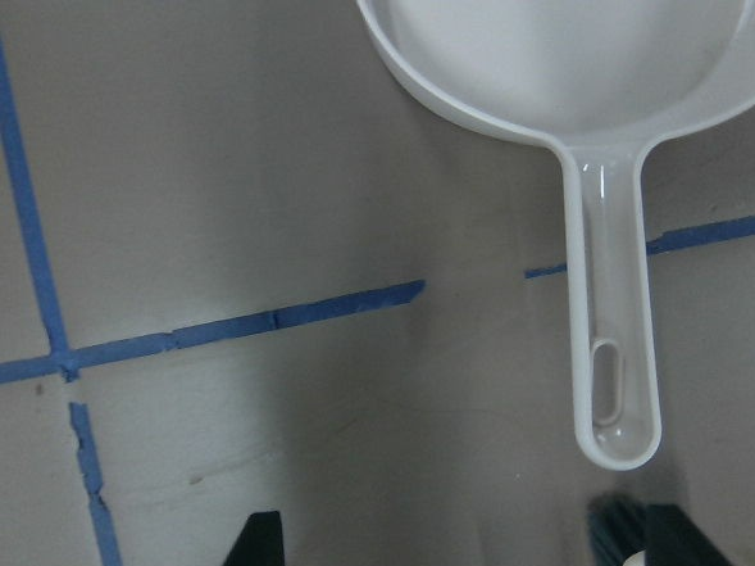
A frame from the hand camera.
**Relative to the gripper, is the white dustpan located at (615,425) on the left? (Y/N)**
N

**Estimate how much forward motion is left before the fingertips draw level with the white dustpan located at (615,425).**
approx. 71 millimeters

